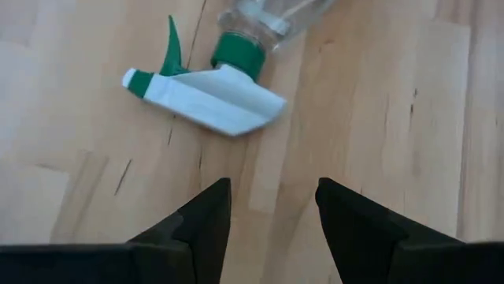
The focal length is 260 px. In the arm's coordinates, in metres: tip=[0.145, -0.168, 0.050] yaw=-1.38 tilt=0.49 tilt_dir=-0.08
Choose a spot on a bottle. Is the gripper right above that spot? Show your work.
Bottle: pixel (217, 97)
Going straight down, the gripper lands at: (255, 184)
Offset right in the picture ≈ -0.027 m
Offset up in the picture ≈ 0.056 m
Picture right, in the arm's axes = (cos(yaw), sin(yaw)) = (cos(-1.38), sin(-1.38)) = (0.190, -0.982)
Picture up, in the arm's axes = (-sin(yaw), cos(yaw)) = (0.982, 0.190)
Move = offset right × picture right + offset up × picture up = -0.027 × (0.190, -0.982) + 0.056 × (0.982, 0.190) = (0.050, 0.037) m
New position = tip + move = (0.145, -0.168) + (0.050, 0.037) = (0.195, -0.131) m
Length of the move = √(0.050² + 0.037²) = 0.062 m
Lined up (within 0.02 m)? 0.062 ≥ 0.02, so no
